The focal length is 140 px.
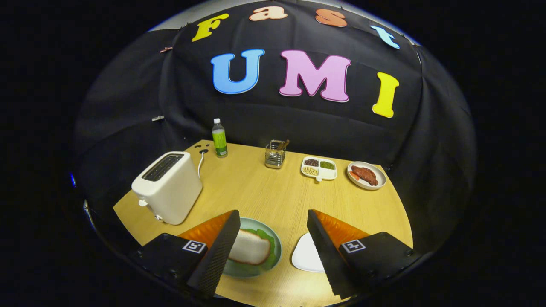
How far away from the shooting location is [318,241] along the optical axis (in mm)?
95

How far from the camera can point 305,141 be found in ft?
2.49

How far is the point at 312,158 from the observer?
67.2 cm

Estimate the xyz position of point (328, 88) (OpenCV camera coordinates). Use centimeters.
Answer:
(25.0, -39.5, 56.7)

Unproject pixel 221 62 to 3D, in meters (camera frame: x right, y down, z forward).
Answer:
(-0.317, -0.638, 0.563)

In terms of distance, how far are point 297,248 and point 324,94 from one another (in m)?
0.72

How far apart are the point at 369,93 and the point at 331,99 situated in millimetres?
223

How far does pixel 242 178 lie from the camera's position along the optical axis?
21.18 inches

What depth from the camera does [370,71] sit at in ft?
1.47

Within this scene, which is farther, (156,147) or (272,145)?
(156,147)

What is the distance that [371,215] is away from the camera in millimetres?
360

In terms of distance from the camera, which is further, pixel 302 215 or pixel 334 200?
pixel 334 200

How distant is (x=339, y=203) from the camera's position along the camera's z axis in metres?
0.43

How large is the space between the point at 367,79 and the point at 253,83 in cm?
59.9

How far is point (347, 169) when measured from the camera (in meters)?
0.62

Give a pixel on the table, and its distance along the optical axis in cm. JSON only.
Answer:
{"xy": [264, 196], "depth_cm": 45.8}

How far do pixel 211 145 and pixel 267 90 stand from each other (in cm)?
49.5

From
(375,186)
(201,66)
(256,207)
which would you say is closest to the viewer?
(256,207)
